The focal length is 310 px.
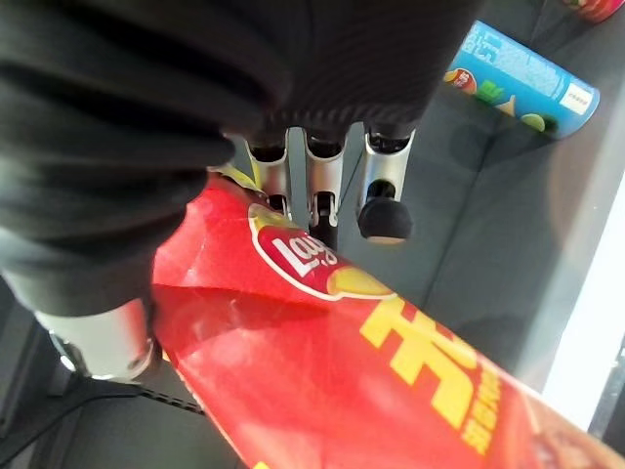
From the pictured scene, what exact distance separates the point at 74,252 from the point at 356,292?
0.249 feet

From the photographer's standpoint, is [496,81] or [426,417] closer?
[426,417]

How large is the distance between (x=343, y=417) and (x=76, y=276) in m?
0.069

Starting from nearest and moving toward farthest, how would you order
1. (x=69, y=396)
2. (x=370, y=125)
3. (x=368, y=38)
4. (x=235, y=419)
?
(x=368, y=38) → (x=235, y=419) → (x=370, y=125) → (x=69, y=396)

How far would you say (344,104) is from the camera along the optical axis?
8.1 centimetres

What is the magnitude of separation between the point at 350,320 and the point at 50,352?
1.137 ft

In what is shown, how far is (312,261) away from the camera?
0.107 m

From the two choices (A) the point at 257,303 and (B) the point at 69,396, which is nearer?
(A) the point at 257,303

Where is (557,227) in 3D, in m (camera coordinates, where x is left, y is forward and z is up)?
(-0.288, 0.339, 0.025)

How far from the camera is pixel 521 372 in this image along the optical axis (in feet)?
0.988

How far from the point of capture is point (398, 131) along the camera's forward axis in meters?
0.108

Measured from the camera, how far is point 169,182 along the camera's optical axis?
0.065m

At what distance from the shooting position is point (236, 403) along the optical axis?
0.269 ft

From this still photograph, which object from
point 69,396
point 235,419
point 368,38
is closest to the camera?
point 368,38

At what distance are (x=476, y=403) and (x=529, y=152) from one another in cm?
49.8

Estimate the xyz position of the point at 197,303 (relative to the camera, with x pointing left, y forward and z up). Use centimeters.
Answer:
(3.2, 9.9, -1.7)

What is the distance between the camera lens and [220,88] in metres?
0.056

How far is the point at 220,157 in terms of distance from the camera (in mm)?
69

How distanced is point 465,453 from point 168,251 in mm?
99

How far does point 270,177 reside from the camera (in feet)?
0.479

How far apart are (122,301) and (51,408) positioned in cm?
36.5

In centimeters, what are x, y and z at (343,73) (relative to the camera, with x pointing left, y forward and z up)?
(-1.1, 7.1, 4.1)

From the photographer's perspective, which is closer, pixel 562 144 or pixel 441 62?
pixel 441 62
